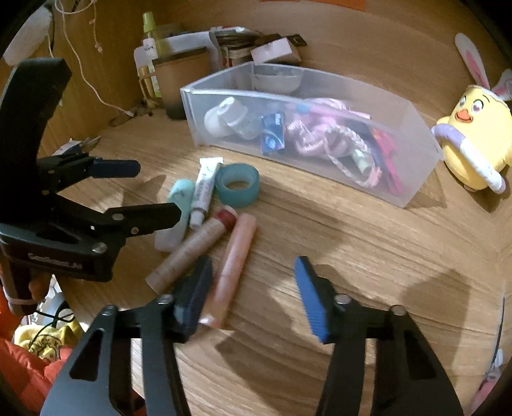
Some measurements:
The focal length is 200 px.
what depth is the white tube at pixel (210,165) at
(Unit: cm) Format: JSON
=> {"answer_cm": 18.7}
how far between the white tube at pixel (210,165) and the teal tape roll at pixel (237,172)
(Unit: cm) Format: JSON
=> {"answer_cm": 3.1}
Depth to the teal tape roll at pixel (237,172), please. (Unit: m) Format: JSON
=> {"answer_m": 0.177}
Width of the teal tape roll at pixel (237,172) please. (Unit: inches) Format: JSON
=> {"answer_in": 1.5}
